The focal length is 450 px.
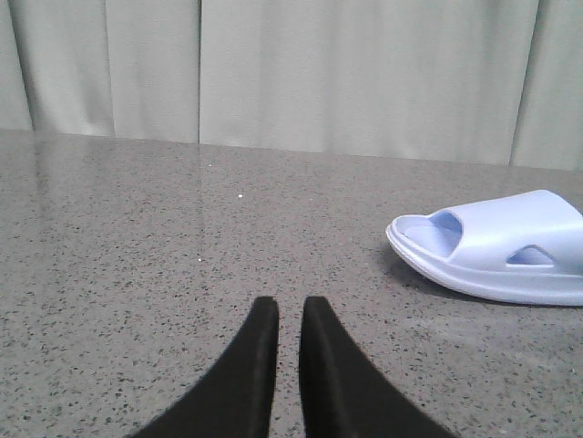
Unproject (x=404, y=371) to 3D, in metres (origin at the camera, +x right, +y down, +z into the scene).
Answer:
(0.060, 0.090, 0.238)

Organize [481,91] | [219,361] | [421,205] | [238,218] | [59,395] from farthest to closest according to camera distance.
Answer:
[481,91]
[421,205]
[238,218]
[59,395]
[219,361]

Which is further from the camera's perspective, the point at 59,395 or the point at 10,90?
the point at 10,90

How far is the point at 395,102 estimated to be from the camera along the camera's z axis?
2.035ft

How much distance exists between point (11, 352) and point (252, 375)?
215mm

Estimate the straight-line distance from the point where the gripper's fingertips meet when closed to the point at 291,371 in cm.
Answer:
13.0

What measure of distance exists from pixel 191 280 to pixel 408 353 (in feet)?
0.486

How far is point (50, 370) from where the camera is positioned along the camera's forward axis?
8.85 inches

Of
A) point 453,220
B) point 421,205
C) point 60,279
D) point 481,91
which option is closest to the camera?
point 60,279

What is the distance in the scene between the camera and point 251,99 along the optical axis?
0.615 meters

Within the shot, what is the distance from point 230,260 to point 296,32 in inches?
14.35

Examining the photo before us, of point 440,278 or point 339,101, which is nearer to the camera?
point 440,278

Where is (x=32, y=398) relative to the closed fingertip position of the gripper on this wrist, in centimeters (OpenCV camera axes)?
(-11.8, 5.7, 9.1)

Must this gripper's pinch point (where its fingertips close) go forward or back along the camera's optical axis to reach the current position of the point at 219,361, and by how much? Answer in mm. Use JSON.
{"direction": "back", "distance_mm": 35}

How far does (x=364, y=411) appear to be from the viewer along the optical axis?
0.068 m

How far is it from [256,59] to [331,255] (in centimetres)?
34.2

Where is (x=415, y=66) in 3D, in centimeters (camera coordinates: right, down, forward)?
(16.5, -17.9, 60.1)

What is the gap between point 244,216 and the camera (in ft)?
1.356

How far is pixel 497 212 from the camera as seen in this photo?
1.084 ft

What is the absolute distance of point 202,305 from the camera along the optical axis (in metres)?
0.282

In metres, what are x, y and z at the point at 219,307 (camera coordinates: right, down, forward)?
(-0.045, 0.066, 0.280)

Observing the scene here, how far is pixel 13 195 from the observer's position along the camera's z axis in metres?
0.427

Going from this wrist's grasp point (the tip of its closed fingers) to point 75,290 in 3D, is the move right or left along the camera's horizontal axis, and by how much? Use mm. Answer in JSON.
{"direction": "left", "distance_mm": 138}

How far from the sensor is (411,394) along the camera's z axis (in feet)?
0.736

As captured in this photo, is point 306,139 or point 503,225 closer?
point 503,225

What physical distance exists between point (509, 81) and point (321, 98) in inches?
9.76

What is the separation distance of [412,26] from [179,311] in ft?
1.577
